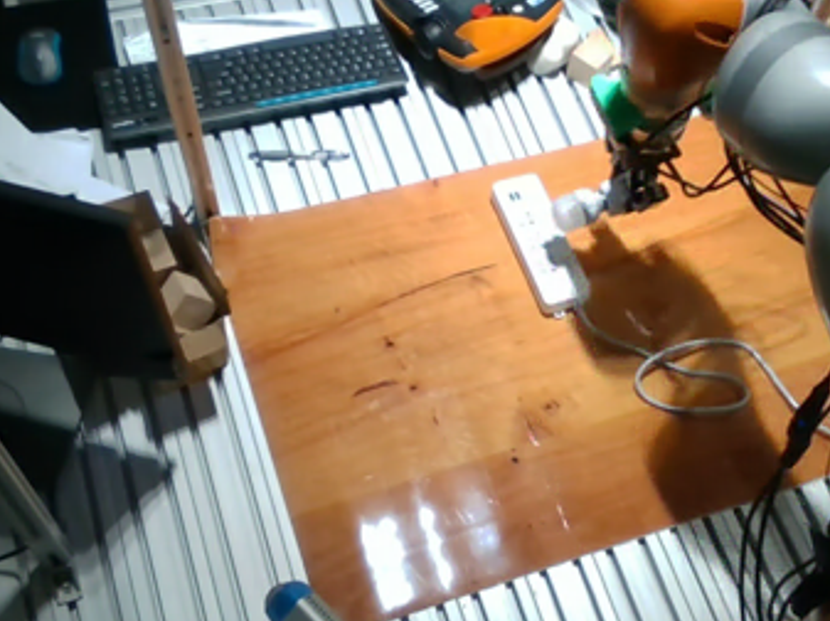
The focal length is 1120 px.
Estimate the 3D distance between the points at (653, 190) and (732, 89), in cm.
38.6
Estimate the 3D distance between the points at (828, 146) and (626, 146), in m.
0.42
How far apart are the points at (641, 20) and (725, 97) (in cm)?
15.7
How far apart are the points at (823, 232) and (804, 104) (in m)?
0.16
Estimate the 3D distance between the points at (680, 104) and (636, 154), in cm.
13.1
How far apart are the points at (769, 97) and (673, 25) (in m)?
0.17
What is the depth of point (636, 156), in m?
1.36
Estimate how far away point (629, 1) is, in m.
1.13
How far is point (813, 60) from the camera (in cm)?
95.7
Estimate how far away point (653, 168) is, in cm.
138.1
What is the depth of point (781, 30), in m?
0.99
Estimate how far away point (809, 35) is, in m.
0.97
